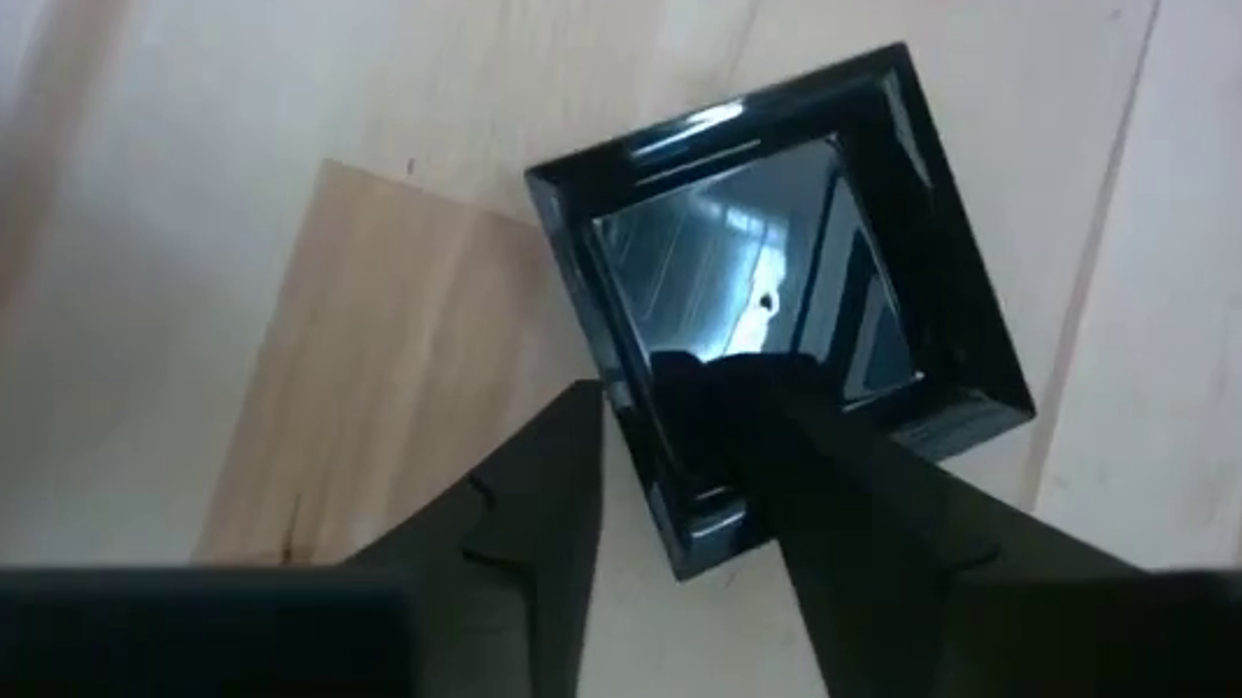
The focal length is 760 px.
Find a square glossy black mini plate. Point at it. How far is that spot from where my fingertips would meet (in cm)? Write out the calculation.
Where the fingertips would meet: pixel (686, 413), depth ≈ 10.9 cm
Square glossy black mini plate: pixel (759, 222), depth ≈ 11.4 cm
Forward = object depth − fingertip depth = 11.4 − 10.9 = 0.5 cm
Right of the fingertips ≈ 1.1 cm
Down from the fingertips ≈ -2.8 cm
Total distance = √(forward² + right² + down²) = √(0.5² + 1.1² + (-2.8)²) = 3.0 cm
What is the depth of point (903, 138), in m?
0.109
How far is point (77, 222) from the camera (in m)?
0.110
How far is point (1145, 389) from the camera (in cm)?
13.9
